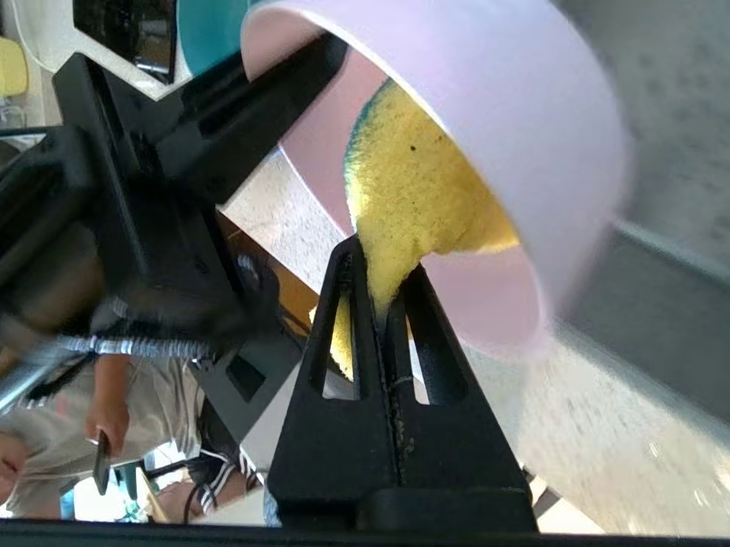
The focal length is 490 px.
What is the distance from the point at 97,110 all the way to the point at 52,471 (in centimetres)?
124.0

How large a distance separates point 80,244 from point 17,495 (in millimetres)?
1268

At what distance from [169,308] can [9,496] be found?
124.6 centimetres

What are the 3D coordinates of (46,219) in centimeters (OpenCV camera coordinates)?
(-9.6, -1.6, 14.1)

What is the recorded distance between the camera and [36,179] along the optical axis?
14.2cm

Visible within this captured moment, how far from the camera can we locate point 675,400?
286 mm

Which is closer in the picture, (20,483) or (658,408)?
(658,408)

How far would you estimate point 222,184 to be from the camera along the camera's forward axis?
166 mm

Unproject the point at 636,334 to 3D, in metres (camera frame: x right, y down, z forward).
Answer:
(0.159, 0.036, 0.305)

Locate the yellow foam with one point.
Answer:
(417,206)

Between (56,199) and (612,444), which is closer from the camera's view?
(56,199)

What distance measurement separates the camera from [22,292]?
14.8cm

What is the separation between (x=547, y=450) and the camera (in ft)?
1.13

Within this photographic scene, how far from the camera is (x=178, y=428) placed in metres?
1.18

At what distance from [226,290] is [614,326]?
0.25 m

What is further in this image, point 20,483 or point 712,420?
point 20,483

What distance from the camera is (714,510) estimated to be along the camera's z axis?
0.28 m

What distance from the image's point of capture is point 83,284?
150mm
